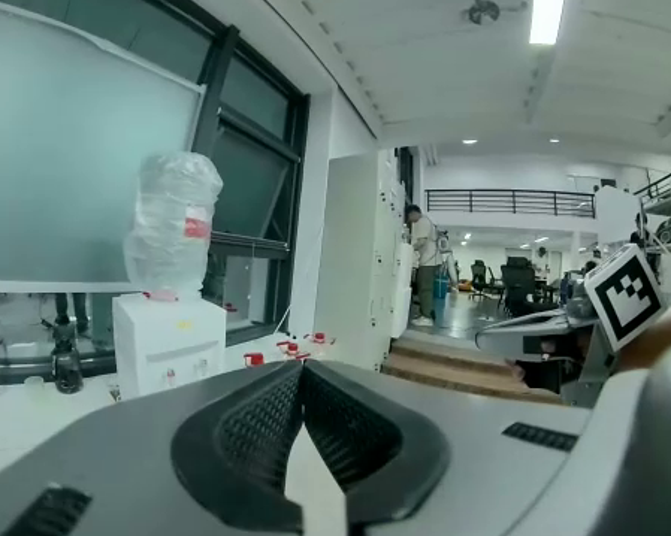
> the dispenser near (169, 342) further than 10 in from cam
yes
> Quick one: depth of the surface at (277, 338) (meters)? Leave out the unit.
1.773
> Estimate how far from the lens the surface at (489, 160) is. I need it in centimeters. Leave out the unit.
639.3
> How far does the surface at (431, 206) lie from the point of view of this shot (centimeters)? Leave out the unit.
740.7
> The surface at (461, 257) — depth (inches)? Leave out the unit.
276.5
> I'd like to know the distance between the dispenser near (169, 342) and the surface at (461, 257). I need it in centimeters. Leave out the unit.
793.0
